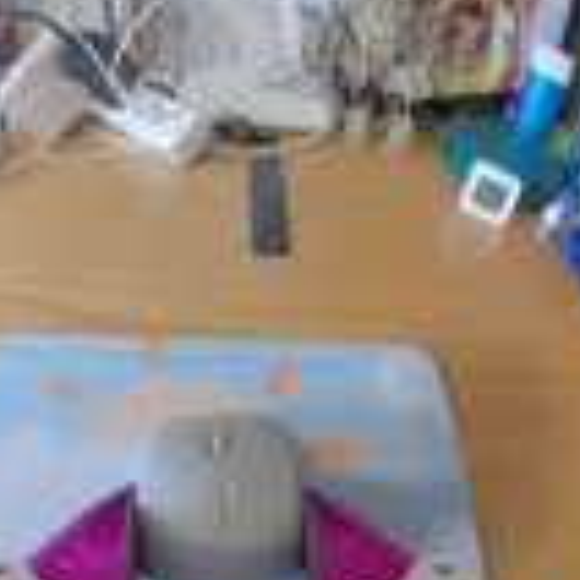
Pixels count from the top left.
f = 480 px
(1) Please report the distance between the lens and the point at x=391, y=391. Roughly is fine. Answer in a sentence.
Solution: It's roughly 25 centimeters from the lens.
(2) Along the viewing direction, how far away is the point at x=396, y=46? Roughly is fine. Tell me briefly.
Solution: About 38 centimeters.
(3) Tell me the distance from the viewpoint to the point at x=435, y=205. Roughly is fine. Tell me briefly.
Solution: Maybe 38 centimeters.
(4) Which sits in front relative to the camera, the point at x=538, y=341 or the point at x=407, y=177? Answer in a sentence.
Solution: The point at x=538, y=341 is in front.
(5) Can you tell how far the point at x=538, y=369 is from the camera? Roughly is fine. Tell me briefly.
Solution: Looks like 28 centimeters.
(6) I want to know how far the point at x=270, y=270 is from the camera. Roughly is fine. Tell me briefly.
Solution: 30 centimeters from the camera.
